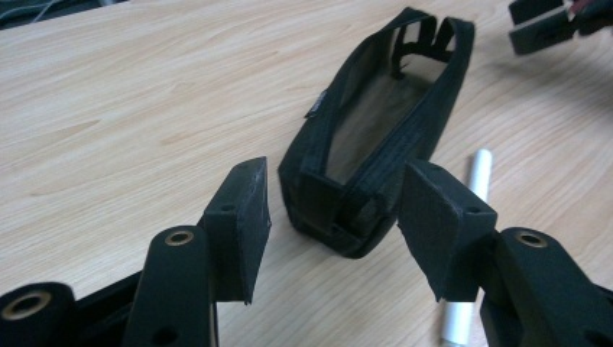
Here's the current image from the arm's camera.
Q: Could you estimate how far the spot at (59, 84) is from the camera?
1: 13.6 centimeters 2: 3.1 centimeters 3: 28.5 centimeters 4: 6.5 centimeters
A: 3
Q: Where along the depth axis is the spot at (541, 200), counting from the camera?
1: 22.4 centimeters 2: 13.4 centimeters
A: 1
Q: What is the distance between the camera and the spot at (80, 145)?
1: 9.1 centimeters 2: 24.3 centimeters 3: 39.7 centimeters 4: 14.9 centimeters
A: 2
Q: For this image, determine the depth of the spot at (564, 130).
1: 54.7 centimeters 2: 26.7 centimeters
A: 2
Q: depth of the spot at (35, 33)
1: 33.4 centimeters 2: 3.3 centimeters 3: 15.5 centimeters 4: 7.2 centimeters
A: 1
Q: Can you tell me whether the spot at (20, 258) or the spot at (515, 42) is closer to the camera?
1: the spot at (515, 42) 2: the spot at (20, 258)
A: 2
